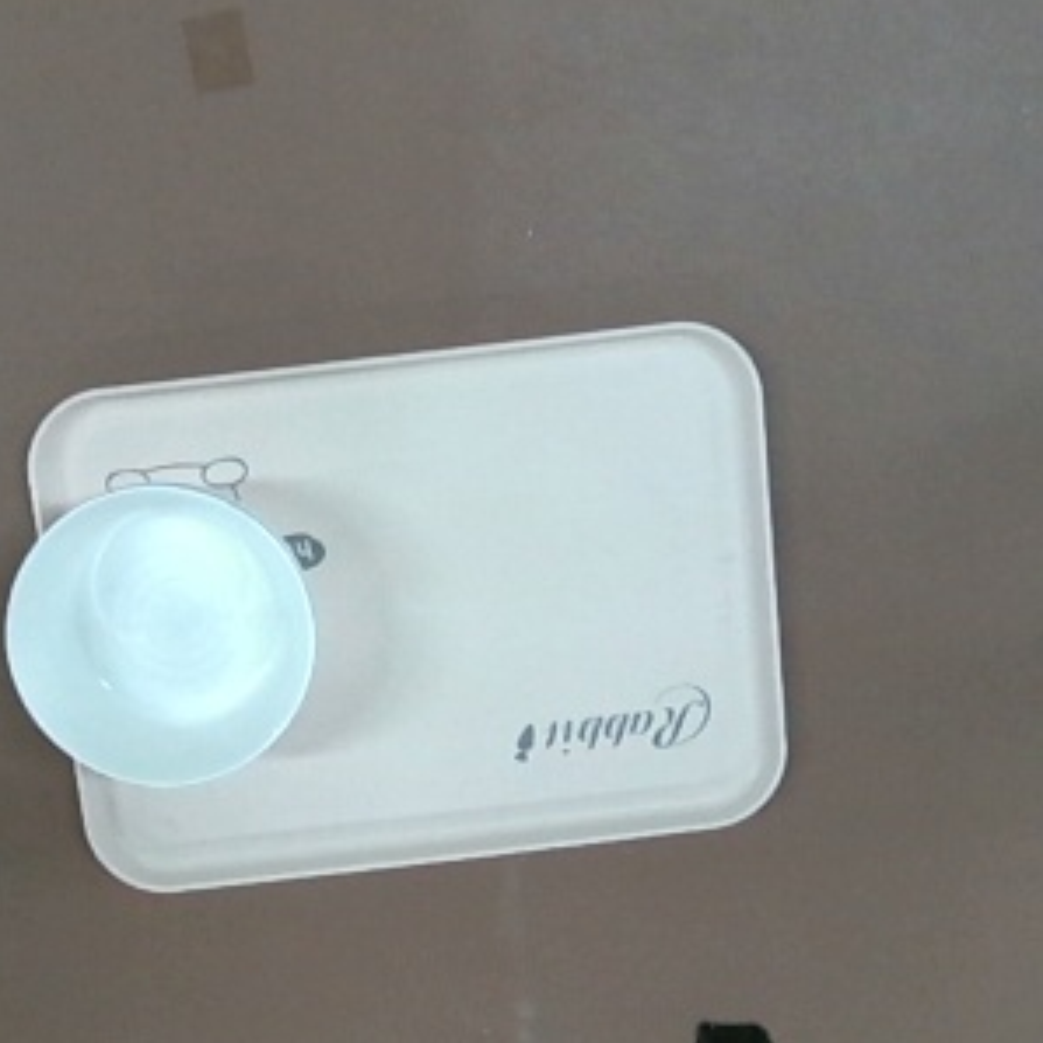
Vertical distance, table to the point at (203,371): 0 centimetres
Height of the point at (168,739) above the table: 3 centimetres
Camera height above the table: 57 centimetres
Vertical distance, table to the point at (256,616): 2 centimetres
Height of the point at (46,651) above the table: 4 centimetres
